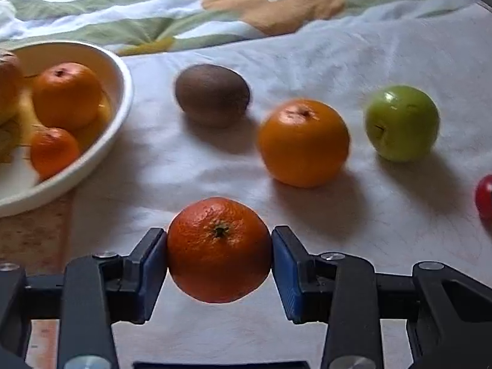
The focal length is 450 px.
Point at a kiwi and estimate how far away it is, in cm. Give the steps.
Position in the image: (212, 95)
Endpoints: (174, 96), (251, 96)
Size in pixels = 251 - 174 = 77 px
True size ~ 5.8 cm
Depth = focal length * true size / size in pixels = 450 * 5.8 / 77 = 33.9 cm
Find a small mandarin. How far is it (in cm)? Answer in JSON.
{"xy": [219, 248], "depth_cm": 13.7}
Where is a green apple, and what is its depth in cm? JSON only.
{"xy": [401, 123], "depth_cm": 28.1}
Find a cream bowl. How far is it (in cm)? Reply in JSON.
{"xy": [117, 120], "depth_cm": 30.1}
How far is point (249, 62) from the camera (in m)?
0.400
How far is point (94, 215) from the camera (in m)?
0.286
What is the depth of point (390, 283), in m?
0.094
